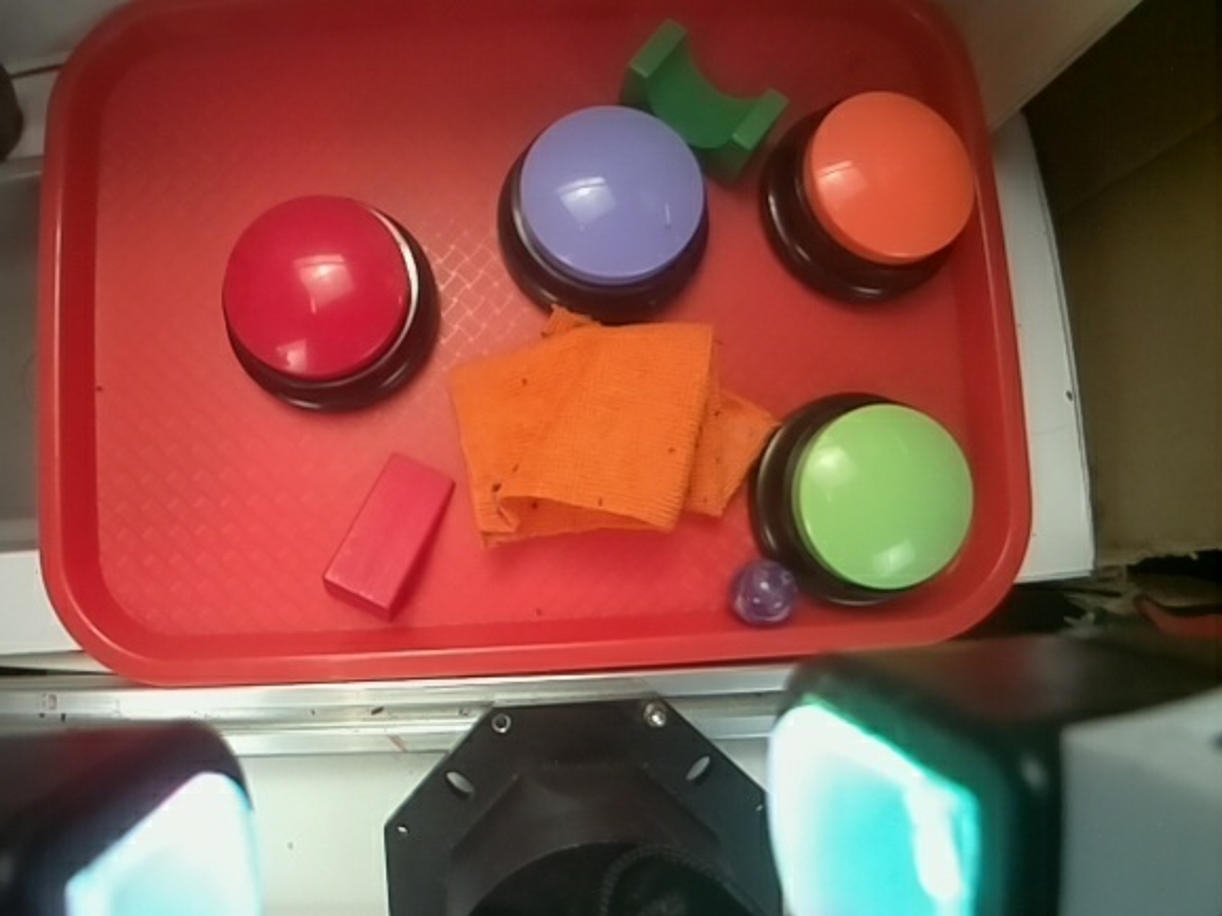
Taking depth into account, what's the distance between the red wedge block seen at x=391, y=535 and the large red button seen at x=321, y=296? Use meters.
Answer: 0.098 m
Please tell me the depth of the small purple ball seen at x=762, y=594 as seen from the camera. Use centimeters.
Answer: 27.8 cm
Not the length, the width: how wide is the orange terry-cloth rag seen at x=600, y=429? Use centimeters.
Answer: 7.8 cm
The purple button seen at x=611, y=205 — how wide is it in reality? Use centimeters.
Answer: 7.8 cm
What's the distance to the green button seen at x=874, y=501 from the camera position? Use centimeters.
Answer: 26.4 cm
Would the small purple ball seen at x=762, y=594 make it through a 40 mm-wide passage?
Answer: yes
